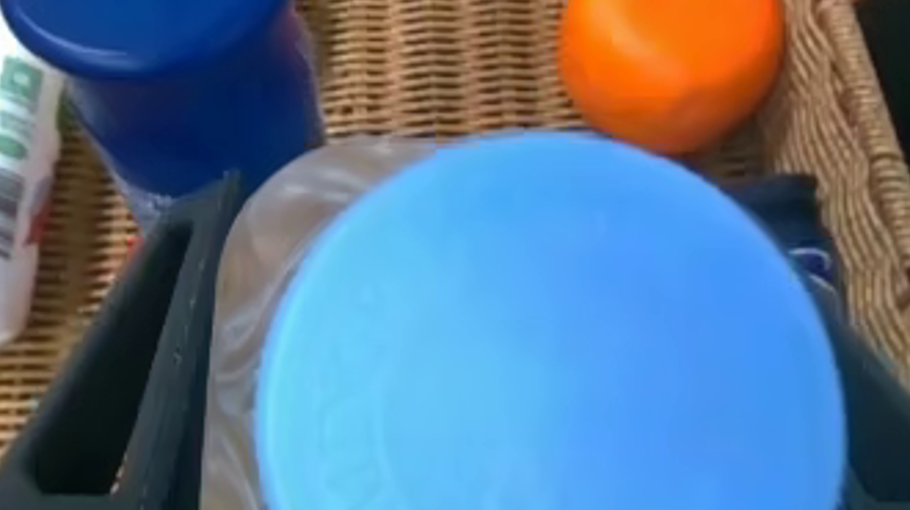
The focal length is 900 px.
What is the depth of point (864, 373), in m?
0.09
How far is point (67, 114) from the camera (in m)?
0.34
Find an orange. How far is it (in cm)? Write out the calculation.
Location: (671, 39)
Endpoints: (561, 45), (781, 45)
Size in the image = 781 - 561 = 220 px
True size: about 7.2 cm
Distance = focal length * true size / size in the image = 900 * 7.2 / 220 = 29.5 cm
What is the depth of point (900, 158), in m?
0.26
